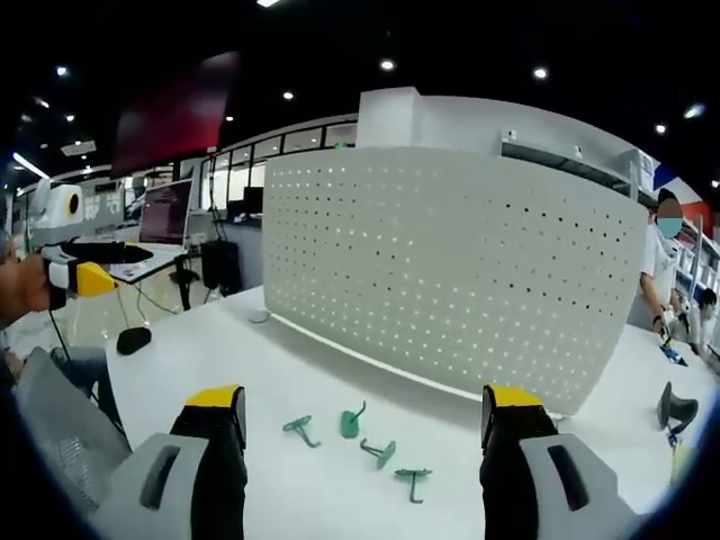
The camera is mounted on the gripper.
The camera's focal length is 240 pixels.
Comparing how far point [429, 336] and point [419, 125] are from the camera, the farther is point [419, 125].
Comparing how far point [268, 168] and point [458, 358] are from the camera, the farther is point [268, 168].
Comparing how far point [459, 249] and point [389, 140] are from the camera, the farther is point [389, 140].
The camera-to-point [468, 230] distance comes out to 11.4 inches.
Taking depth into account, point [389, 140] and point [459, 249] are 100.8 inches apart.
